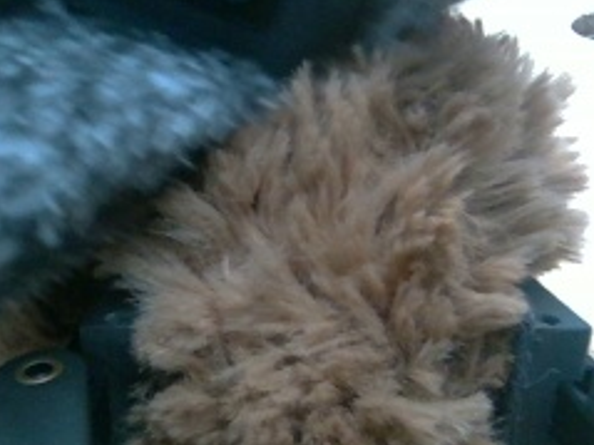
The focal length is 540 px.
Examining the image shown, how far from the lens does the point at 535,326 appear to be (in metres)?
0.072

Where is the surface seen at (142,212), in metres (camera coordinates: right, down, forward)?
(-0.022, -0.001, 0.076)

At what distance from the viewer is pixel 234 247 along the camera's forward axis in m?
0.074

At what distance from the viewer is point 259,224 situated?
7.4 cm

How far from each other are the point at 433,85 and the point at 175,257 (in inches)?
1.77

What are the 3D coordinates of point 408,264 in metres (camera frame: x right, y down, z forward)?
(0.015, 0.006, 0.073)

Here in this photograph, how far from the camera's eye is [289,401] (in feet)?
0.221

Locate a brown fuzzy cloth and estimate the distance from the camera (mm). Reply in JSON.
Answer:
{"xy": [359, 254], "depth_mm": 72}

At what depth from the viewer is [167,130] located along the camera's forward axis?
3.12 inches

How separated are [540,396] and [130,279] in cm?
5.9

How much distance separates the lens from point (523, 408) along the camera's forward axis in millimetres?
74

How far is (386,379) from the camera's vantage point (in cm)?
7.0

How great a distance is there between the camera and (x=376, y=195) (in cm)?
7.4

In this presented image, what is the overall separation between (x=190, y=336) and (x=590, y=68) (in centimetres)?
29.3
